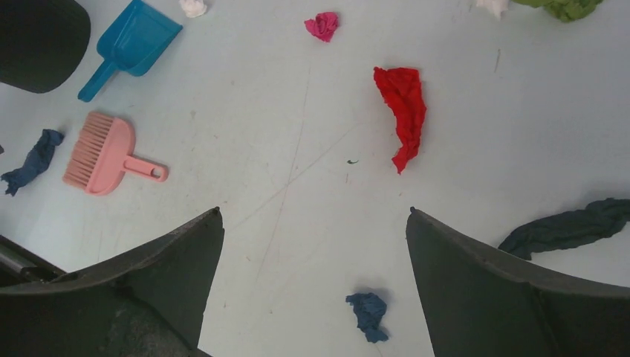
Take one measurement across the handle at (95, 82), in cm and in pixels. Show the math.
Actual span ≈ 7.6 cm
Edge pixels: (82, 100), (112, 62)
Span in pixels = √((112 − 82)² + (100 − 62)²) = 48 px
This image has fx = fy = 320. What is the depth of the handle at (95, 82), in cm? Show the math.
Depth = focal length × actual span / span in pixels = 320 × 7.6 / 48 = 50.7 cm
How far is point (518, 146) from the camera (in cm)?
30.0
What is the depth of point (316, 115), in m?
0.378
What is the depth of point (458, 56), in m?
0.337
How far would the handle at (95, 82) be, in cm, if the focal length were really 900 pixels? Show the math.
Depth = focal length × actual span / span in pixels = 900 × 7.6 / 48 = 142.5 cm
